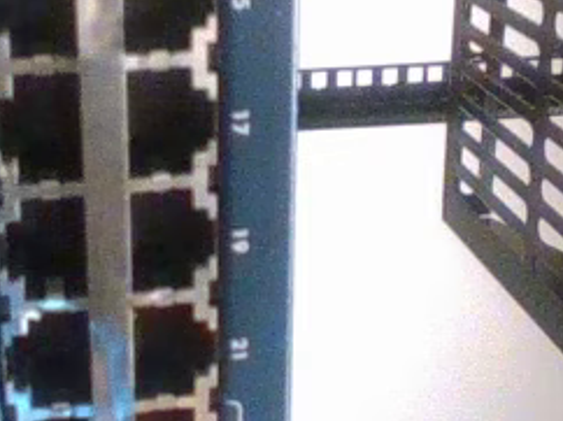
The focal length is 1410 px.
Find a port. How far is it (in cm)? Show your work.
Position in the image: (170, 117)
Edges: (172, 70), (172, 173)
Size in pixels = 173 − 70 = 103 px
Physical size ≈ 1.2 cm
Depth = focal length × physical size / size in pixels = 1410 × 1.2 / 103 = 16.4 cm
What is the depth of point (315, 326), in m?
4.514
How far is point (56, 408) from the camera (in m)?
0.170
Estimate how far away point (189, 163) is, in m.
0.161
